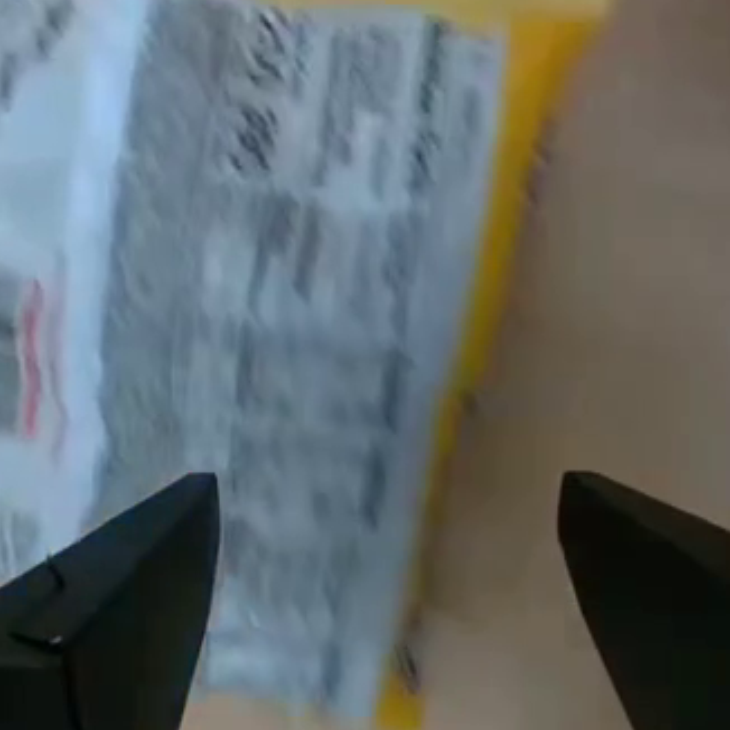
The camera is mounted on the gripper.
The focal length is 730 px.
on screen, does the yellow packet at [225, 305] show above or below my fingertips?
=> above
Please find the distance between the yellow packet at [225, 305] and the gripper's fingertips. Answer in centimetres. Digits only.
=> 3.8
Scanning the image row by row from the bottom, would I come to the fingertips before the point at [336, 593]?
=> no
